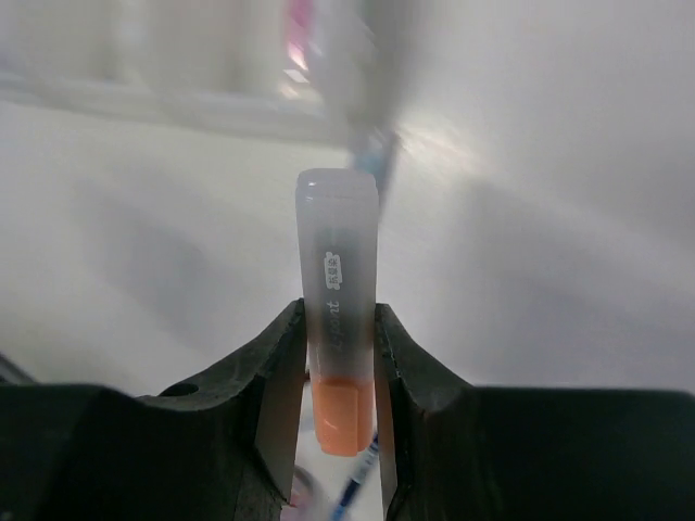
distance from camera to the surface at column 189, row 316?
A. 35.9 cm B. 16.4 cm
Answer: A
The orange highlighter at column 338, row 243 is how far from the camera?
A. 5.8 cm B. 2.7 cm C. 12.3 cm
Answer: C
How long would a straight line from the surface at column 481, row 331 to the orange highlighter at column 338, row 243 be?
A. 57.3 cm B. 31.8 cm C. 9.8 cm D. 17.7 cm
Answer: D
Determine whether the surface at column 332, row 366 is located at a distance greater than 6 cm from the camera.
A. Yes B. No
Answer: A
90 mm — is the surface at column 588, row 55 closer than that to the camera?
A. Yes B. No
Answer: B
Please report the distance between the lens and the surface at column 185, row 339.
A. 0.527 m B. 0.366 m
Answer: B
